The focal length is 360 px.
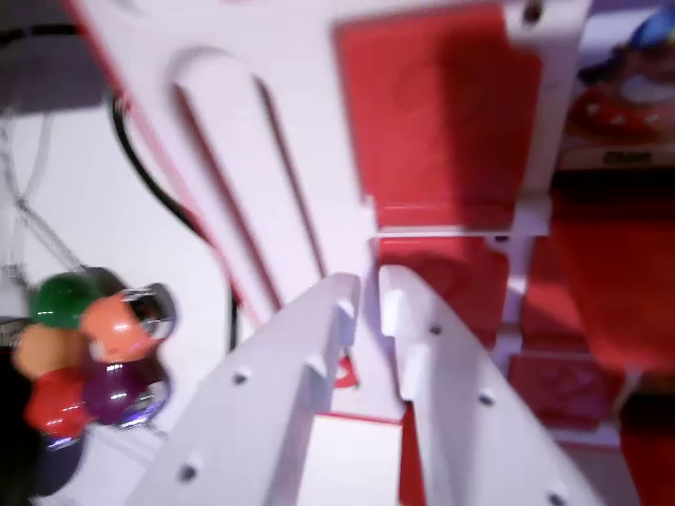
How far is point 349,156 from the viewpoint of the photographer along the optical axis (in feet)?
0.22

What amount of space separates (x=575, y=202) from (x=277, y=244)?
0.06m

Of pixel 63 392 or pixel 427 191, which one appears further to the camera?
pixel 63 392

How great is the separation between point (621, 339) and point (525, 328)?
0.05 metres

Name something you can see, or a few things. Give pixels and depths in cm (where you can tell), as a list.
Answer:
- long raised white ridge [247,178]: 7.4 cm
- black cable [143,171]
- white game board [306,95]: 6.0 cm

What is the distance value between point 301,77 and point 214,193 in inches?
1.29

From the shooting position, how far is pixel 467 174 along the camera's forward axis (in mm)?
64

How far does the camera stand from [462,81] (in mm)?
54

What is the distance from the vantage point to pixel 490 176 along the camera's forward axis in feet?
0.21

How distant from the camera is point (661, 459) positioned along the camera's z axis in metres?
0.10

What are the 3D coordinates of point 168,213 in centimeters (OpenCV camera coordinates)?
(-8.3, -1.3, 17.8)

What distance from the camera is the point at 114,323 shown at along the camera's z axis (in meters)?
0.16

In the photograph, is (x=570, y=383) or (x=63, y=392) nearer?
(x=570, y=383)

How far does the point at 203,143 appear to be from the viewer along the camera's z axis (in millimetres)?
72

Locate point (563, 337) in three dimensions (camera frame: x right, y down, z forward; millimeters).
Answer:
(53, 23, 87)

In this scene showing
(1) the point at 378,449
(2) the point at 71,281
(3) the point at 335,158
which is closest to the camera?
(3) the point at 335,158

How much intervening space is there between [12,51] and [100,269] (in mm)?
154

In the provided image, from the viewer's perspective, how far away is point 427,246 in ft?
0.25
